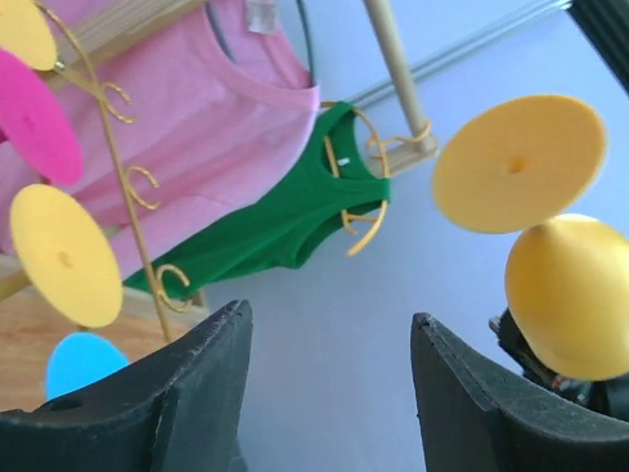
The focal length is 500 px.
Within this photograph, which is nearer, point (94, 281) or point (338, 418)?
point (94, 281)

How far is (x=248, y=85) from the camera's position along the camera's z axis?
20.18 inches

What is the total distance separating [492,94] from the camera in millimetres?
954

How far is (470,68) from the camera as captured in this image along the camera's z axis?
980mm

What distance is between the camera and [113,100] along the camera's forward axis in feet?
1.717

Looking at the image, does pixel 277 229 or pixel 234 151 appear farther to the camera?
pixel 277 229

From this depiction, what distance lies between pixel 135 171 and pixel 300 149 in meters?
0.178

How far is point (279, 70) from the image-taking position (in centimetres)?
51.7

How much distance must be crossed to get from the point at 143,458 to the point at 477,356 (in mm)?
68

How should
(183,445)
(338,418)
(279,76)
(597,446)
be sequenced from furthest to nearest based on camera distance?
(338,418), (279,76), (183,445), (597,446)

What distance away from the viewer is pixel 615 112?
0.871 metres

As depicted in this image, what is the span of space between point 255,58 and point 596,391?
0.443m

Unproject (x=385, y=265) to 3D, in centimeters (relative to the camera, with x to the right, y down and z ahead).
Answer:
(13.4, 5.6, 94.5)

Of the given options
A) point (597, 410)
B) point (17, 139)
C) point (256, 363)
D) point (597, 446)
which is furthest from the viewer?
point (256, 363)

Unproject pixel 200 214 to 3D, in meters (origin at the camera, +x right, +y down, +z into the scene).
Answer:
(-0.119, -0.023, 0.531)

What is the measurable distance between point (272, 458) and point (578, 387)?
0.697 metres

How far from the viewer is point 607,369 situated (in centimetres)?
28.3

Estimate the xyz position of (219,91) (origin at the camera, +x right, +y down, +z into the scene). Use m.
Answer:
(-0.096, -0.146, 0.517)

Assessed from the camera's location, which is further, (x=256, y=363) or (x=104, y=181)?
(x=256, y=363)

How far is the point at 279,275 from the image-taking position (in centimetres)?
100.8

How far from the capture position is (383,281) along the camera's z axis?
36.99 inches

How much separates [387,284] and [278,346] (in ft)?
0.801

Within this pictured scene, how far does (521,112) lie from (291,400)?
816 millimetres
